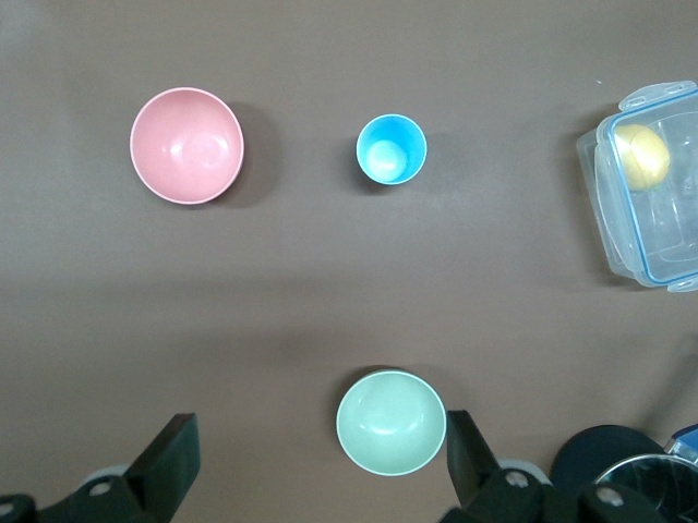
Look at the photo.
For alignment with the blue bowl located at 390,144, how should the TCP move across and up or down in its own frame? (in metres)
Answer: Right by 0.064 metres, then up by 0.166 metres
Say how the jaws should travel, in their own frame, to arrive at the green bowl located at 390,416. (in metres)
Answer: Right by 0.067 metres, then down by 0.192 metres, then forward by 0.381 metres
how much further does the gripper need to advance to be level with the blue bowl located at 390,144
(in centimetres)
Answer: About 39.1 centimetres
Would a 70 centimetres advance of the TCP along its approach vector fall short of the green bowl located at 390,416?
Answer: No
